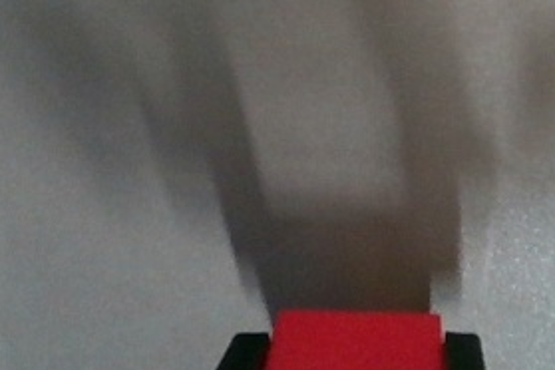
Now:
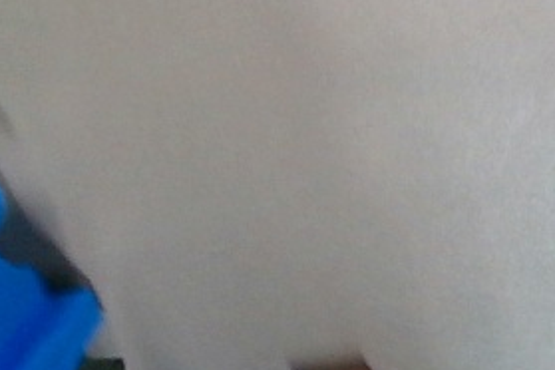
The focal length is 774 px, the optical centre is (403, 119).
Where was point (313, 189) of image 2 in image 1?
out of view
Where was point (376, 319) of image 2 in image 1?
[455, 212]
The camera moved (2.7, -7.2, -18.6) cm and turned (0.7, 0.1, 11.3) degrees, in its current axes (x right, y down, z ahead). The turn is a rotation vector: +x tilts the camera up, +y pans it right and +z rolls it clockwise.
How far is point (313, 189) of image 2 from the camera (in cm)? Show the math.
Same point in image 1: out of view, so can't triangulate
Depth ≈ 33.4 cm
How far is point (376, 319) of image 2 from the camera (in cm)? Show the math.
Same point in image 1: (455, 212)
Lens distortion: small
With the camera's turn undone = (455, 212) rotated by (-0.7, -0.1, -11.3) degrees = (472, 210)
Parallax in y = 210 − 319 = -109 px
Pixels from centre = 210 − 119 = 91 px
Depth = (focal length × move down − pixels from centre × move ahead) ÷ parallax = (774 × (-7.2) − 91 × (-18.6)) ÷ (-109) = (-5572.8 − (-1692.6)) ÷ (-109) = -3880.2 ÷ (-109) = 35.6 cm
